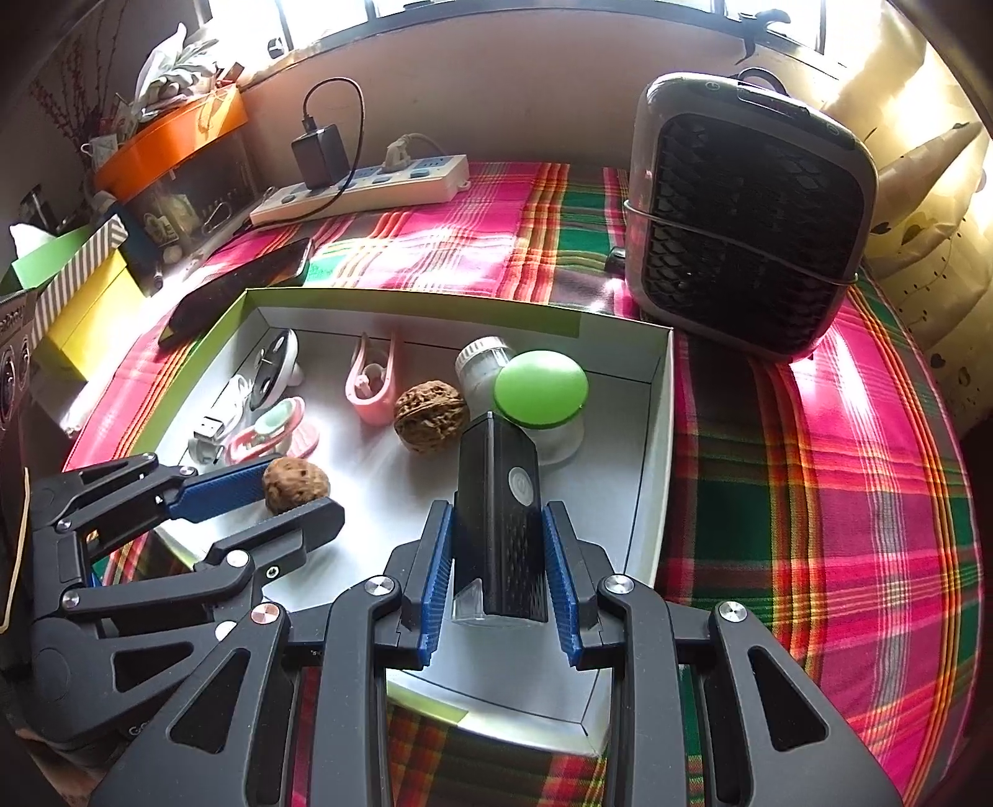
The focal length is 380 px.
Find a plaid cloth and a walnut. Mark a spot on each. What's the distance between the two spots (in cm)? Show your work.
Plaid cloth: pixel (770, 503), depth ≈ 12.7 cm
Walnut: pixel (432, 410), depth ≈ 14.1 cm
Gap across the image ≈ 14.4 cm
Depth gap = 14.1 − 12.7 = 1.4 cm
Distance = √(gap across the image² + depth gap²) = √(14.4² + 1.4²) = 14.5 cm
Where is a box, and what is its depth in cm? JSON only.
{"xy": [508, 685], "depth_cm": 10.4}
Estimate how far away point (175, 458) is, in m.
0.16
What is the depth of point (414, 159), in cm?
32.8
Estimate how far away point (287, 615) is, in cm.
6.6
